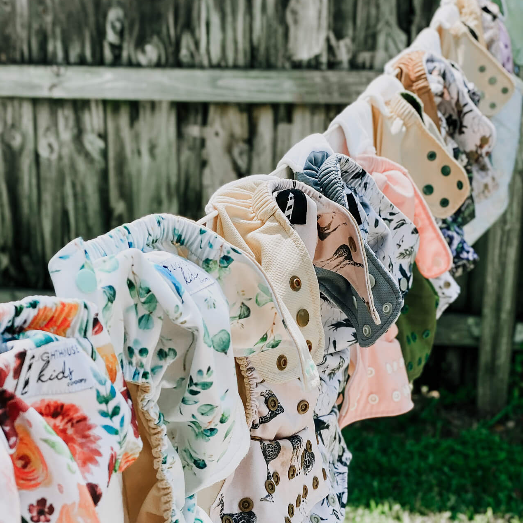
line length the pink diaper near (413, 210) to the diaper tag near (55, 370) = 63 cm
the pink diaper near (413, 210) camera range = 125 cm
